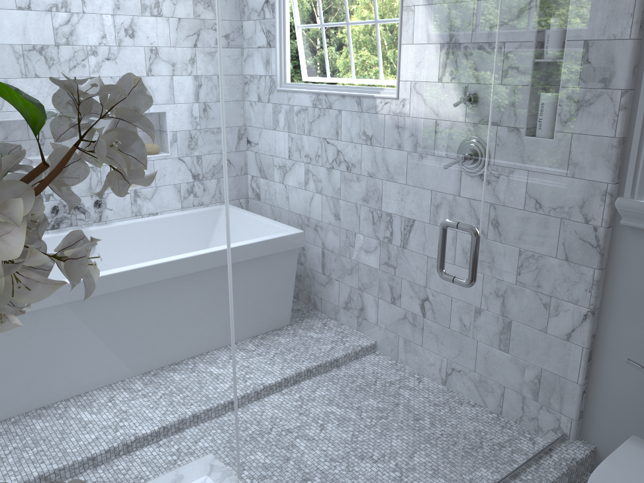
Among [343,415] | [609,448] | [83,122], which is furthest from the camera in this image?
[83,122]

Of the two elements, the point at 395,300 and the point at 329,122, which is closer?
the point at 395,300

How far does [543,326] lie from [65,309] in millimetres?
3221

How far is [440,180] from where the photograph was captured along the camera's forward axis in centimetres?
422

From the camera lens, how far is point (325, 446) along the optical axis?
10.4ft

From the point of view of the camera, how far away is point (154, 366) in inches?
151

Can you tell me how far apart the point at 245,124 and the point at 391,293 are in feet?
7.16

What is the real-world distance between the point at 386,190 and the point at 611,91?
192 centimetres

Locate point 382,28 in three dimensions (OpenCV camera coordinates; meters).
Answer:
(0.50, -1.76, 4.86)

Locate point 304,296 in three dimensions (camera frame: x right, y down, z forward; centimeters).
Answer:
(-13, 42, 450)

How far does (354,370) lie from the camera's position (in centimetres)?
379

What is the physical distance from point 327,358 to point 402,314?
2.00ft

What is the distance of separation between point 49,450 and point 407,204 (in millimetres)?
2761

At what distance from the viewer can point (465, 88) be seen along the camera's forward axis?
436 centimetres

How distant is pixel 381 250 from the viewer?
4.19 metres

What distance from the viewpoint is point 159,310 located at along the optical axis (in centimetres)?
394

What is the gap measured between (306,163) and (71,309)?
208 centimetres

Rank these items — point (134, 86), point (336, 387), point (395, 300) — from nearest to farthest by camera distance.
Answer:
1. point (134, 86)
2. point (336, 387)
3. point (395, 300)

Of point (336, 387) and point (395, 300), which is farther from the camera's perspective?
point (395, 300)

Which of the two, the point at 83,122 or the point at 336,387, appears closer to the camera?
the point at 336,387

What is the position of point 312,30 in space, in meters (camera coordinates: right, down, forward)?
(-0.09, -1.85, 5.15)

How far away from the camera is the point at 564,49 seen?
4.47 m

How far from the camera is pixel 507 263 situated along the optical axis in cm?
402
